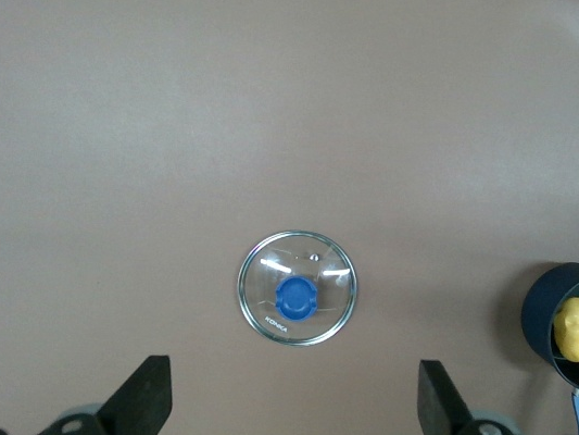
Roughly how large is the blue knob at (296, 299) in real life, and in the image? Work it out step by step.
Actual span ≈ 6.1 cm
Edges: (296, 276), (296, 321)
Apparent span = 321 - 276 = 45 px
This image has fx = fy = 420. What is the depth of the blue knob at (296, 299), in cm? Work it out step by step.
Distance from the camera = focal length * actual span / apparent span = 420 * 6.1 / 45 = 56.9 cm
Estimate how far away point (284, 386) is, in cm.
63.3
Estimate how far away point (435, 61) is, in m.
0.593
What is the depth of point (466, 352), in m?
0.639
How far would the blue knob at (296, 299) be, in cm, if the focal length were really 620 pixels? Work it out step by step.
Distance from the camera = focal length * actual span / apparent span = 620 * 6.1 / 45 = 84.0 cm
